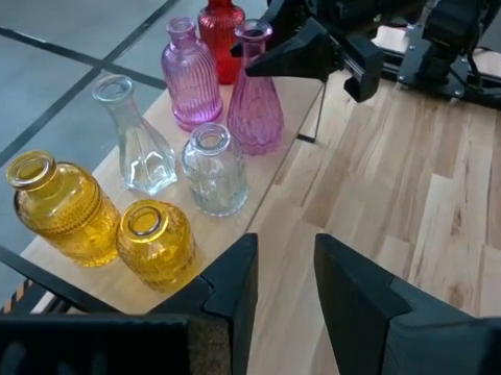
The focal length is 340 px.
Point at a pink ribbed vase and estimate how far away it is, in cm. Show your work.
Pixel: (189, 64)
Endpoints: (165, 78), (216, 66)
Size in the image = sqrt((216 - 165)**2 + (78 - 66)**2) = 52 px
Actual size ~ 5.9 cm
Depth = focal length * actual size / size in the image = 340 * 5.9 / 52 = 38.6 cm
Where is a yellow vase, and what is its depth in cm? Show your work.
Pixel: (64, 207)
Endpoints: (43, 237), (90, 174)
Size in the image = sqrt((90 - 43)**2 + (237 - 174)**2) = 79 px
Actual size ~ 6.2 cm
Depth = focal length * actual size / size in the image = 340 * 6.2 / 79 = 26.7 cm
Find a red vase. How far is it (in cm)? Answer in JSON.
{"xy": [221, 16], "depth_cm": 40.5}
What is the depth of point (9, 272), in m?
1.339
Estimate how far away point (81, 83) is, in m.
1.931
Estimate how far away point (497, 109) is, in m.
0.650
